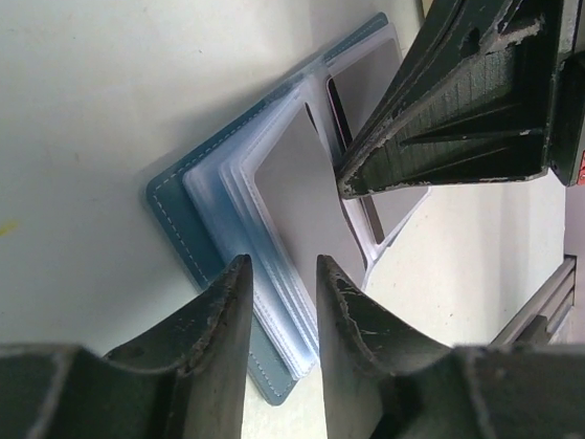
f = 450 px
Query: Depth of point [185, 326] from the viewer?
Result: about 88 millimetres
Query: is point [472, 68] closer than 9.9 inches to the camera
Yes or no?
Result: yes
